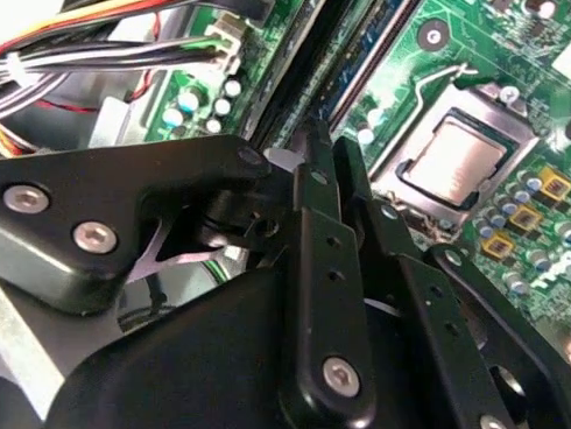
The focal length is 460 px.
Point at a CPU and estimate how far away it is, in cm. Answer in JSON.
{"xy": [458, 156], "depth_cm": 18.9}
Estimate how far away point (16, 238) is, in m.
0.067
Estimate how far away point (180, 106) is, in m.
0.184
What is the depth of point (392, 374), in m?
0.081
